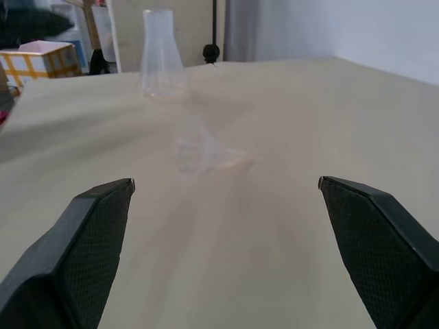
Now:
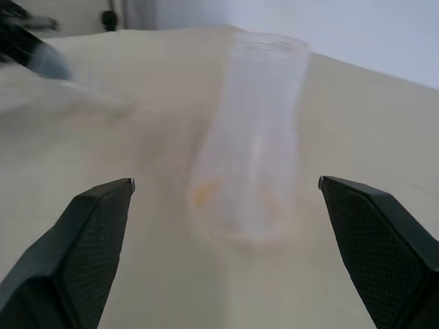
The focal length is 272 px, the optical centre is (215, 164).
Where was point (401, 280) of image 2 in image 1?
on the gripper
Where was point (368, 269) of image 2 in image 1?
on the gripper
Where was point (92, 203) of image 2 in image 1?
on the gripper
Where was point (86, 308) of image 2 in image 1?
on the gripper
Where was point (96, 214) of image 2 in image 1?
on the gripper
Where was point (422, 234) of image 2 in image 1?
on the gripper
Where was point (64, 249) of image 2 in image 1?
on the gripper
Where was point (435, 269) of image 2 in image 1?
on the gripper
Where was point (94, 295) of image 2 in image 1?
on the gripper
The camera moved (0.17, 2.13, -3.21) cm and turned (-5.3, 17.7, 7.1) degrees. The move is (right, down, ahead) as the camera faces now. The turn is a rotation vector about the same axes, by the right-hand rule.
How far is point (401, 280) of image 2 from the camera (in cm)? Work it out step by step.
Same point in image 1: it moves with the camera, so can't triangulate
Depth by eye: about 6.0 cm
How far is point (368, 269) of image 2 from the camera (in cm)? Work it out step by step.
Same point in image 1: it moves with the camera, so can't triangulate
Depth by eye: about 7.1 cm
